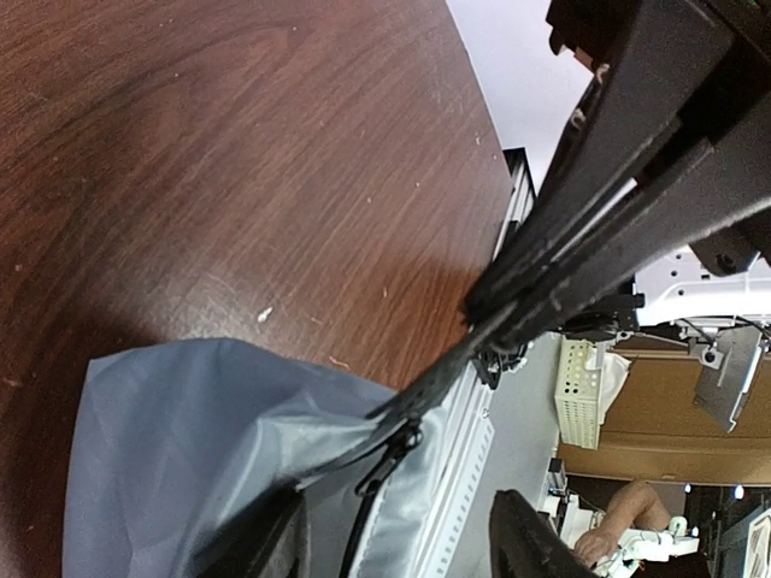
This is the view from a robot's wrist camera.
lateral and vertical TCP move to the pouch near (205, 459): left by 41 millimeters and up by 26 millimeters
